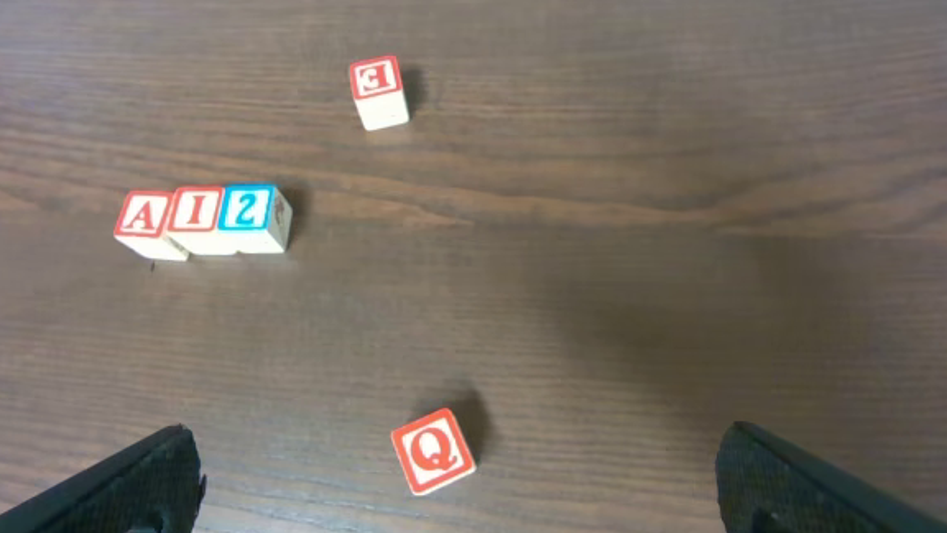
1. Let's figure out how wide the cube at (377, 84) is.
Around 30 mm across.
2. Give the 3D distance separating the letter block at (138, 231) and the cube at (377, 84).
They're about 162 mm apart.
